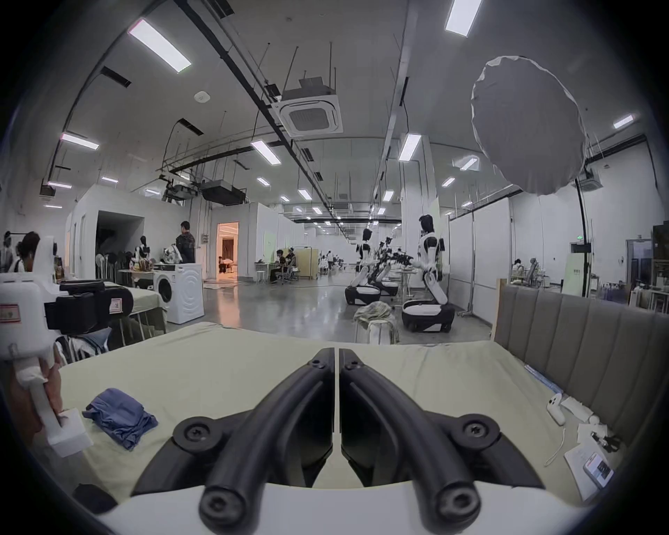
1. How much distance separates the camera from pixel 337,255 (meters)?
8.363m
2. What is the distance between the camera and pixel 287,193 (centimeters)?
859.3cm
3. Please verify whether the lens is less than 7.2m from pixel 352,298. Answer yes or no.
yes
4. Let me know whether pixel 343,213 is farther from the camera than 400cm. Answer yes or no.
yes
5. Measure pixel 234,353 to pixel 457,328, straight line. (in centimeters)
271.3cm
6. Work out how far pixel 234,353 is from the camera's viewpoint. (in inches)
32.8in
